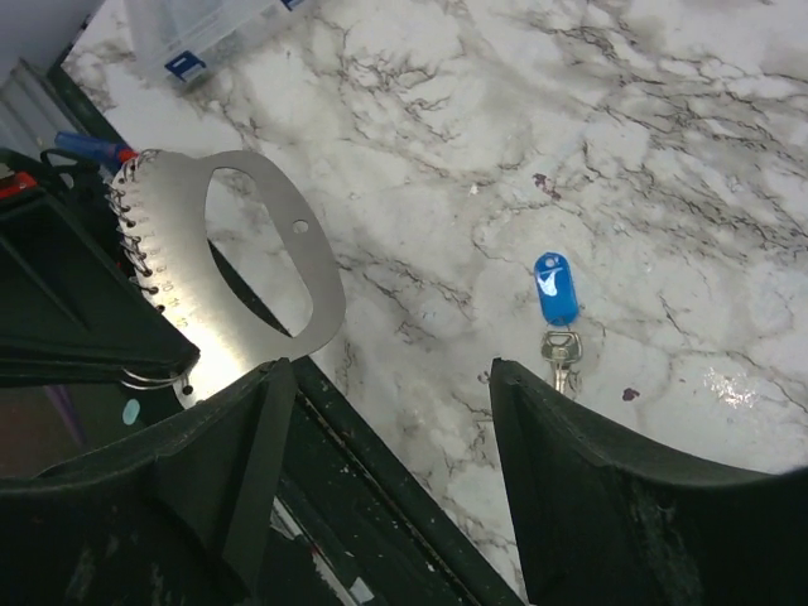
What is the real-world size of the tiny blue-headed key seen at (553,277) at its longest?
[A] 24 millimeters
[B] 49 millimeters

B

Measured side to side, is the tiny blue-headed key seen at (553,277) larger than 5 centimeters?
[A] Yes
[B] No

B

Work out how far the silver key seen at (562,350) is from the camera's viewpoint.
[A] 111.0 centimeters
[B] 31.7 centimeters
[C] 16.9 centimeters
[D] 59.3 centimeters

B

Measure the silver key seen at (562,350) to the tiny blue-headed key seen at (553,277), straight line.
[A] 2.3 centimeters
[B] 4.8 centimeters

B

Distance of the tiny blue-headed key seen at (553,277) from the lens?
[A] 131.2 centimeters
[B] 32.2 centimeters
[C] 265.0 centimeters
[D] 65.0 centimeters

B

